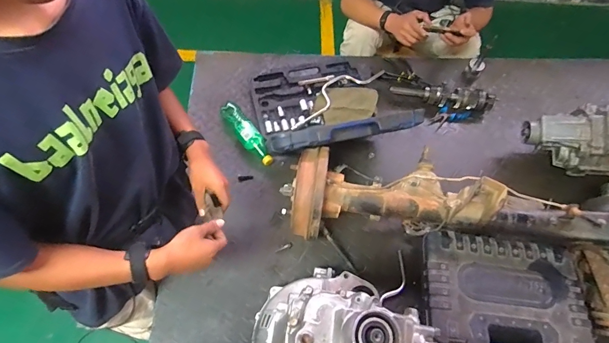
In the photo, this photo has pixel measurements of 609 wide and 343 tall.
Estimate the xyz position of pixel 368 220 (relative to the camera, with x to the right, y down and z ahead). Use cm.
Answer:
(18.3, 14.1, 103.0)

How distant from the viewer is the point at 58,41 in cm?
44.9

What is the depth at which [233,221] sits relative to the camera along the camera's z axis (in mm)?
1009

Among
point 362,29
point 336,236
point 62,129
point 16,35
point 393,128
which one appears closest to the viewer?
point 16,35

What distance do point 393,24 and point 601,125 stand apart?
0.68m

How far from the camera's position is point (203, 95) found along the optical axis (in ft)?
3.92

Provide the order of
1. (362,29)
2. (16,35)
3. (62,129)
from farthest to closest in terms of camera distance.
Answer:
(362,29) → (62,129) → (16,35)

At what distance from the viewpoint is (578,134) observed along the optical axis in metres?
1.02

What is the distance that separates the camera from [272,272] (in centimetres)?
92.4

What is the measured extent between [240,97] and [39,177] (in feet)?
2.56

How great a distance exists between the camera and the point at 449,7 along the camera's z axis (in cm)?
149.7

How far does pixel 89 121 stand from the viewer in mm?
515

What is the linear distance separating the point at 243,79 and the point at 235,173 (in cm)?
37.8

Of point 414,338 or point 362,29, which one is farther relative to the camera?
point 362,29

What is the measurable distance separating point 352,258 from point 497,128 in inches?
27.24

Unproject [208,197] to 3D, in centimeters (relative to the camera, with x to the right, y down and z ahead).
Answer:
(-20.3, 5.5, 75.6)

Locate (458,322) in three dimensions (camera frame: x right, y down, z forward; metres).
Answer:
(0.353, 0.348, 0.822)

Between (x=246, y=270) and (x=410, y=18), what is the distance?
0.94m

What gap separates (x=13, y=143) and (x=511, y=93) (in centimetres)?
138.3

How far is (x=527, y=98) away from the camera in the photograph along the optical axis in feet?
4.19

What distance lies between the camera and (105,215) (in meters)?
0.61

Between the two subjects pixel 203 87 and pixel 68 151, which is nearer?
pixel 68 151
